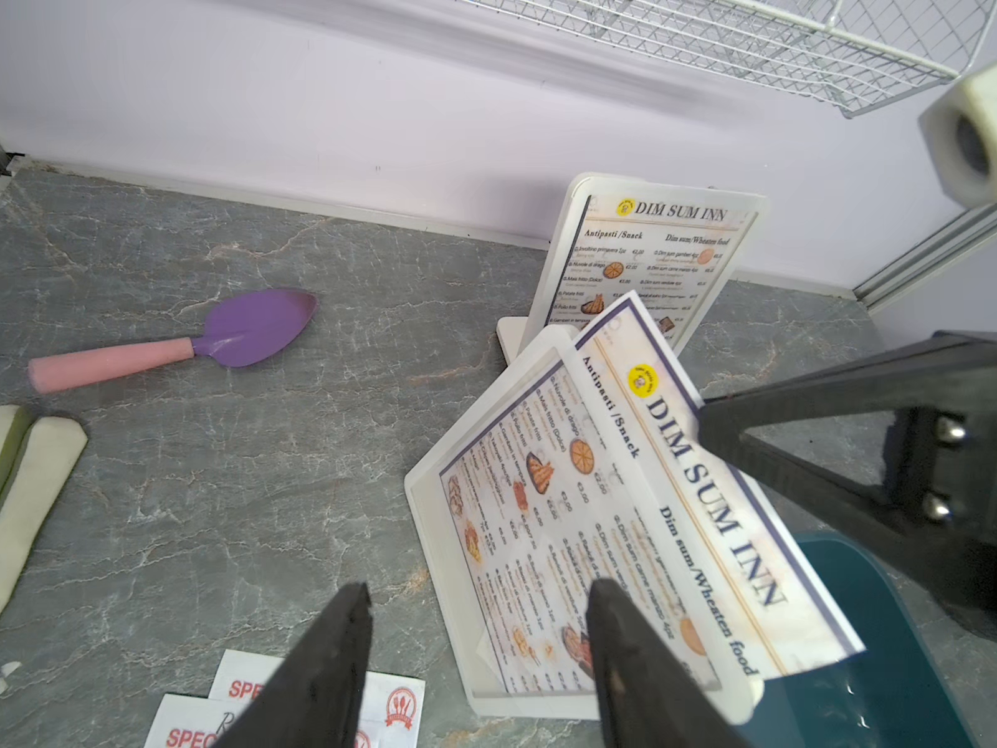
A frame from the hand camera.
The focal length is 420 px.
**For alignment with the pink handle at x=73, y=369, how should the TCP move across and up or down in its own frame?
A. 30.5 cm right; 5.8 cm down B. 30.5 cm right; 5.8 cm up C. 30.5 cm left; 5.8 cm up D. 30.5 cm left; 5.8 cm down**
D

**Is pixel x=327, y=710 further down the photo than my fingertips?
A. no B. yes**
B

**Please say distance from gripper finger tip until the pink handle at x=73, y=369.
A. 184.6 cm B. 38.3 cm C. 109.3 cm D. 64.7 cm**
B

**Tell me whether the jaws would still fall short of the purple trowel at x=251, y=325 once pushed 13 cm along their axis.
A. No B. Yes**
B

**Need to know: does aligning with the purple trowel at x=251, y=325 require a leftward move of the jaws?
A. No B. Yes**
B

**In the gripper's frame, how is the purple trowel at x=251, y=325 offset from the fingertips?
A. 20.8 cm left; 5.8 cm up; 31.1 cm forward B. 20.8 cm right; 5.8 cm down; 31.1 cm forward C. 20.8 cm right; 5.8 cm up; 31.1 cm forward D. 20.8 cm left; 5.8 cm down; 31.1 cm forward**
D

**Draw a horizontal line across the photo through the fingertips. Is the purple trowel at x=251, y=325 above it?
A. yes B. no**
A

